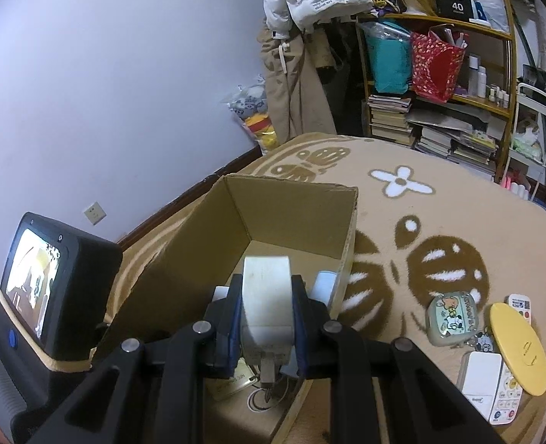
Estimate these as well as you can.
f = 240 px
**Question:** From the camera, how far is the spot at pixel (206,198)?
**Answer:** About 8.9 inches.

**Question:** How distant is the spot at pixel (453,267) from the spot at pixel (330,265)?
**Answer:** About 6.1 inches.

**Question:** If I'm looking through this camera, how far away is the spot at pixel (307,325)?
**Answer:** About 3.2 inches.

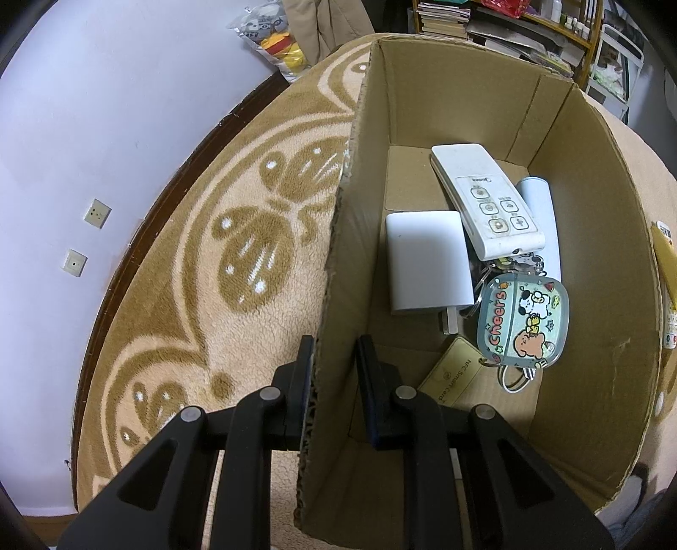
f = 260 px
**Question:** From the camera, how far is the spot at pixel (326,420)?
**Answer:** About 3.2 inches.

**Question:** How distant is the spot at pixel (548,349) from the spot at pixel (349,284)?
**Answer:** About 4.4 inches.

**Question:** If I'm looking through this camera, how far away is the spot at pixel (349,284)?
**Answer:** About 3.8 inches.

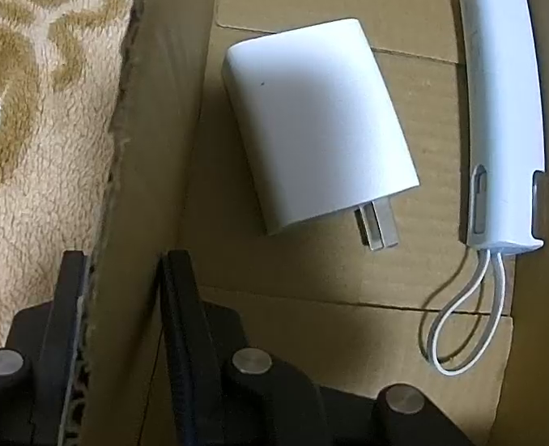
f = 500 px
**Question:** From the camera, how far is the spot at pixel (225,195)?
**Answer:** About 6.8 inches.

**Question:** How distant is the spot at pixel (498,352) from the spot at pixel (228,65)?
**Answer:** About 5.8 inches.

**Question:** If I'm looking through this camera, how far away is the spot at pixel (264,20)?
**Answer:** About 7.3 inches.

